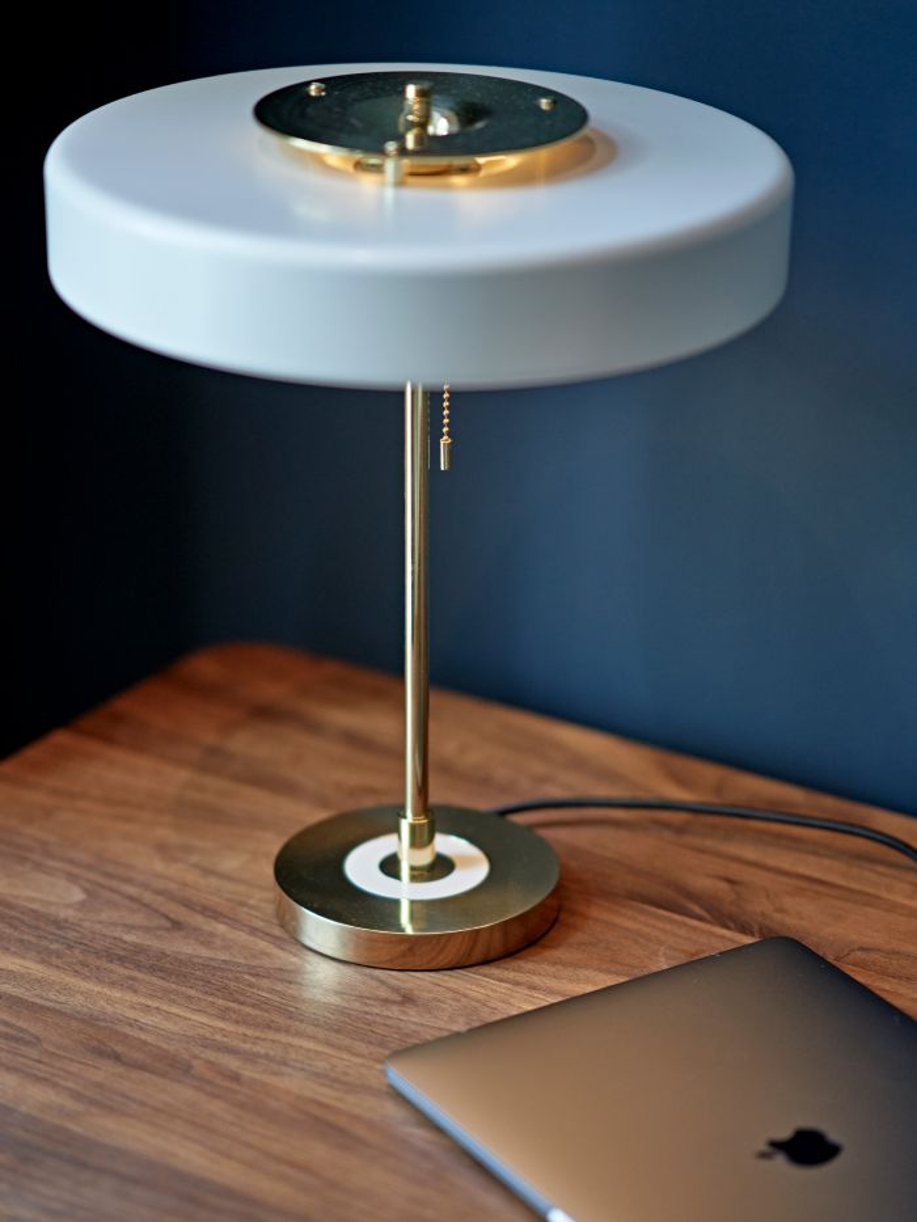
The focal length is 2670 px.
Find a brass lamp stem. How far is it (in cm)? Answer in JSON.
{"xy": [414, 642], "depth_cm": 138.5}
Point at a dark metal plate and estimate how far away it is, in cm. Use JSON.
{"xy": [451, 126], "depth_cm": 125.6}
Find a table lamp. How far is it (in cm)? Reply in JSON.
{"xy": [419, 307], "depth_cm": 112.8}
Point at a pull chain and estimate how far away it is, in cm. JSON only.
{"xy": [446, 434], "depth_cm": 134.9}
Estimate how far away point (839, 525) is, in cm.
152.8
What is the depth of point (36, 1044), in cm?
131.6
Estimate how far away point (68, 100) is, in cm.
166.8
